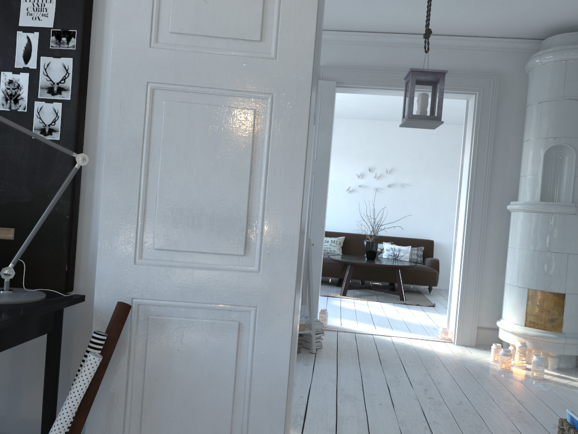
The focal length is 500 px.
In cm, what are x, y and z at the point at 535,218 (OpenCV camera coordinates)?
(202, -6, 409)

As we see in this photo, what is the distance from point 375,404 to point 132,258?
193 centimetres

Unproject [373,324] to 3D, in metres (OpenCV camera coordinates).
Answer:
(0.89, 1.03, 5.27)

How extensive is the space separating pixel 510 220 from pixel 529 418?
1959 millimetres

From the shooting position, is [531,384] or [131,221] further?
[531,384]

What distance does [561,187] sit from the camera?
412 cm

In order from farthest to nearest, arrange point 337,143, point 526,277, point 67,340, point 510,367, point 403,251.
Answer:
point 337,143 → point 403,251 → point 526,277 → point 510,367 → point 67,340

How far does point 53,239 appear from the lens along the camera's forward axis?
1798mm

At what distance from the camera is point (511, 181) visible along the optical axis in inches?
181

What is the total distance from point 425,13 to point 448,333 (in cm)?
287

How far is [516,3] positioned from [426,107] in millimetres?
1519

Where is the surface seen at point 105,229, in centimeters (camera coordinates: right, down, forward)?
(-61, 1, 166)

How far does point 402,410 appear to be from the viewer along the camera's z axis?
115 inches

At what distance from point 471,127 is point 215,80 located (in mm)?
3599

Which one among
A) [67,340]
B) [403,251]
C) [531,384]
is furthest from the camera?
[403,251]

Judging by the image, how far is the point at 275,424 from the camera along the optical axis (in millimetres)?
1710

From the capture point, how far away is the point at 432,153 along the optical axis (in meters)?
8.55

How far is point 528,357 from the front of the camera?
417 cm

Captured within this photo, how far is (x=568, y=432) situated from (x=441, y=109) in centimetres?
184

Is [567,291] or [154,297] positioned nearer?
[154,297]

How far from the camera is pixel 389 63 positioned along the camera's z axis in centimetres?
470

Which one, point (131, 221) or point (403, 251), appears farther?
point (403, 251)

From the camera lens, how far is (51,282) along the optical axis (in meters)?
1.80
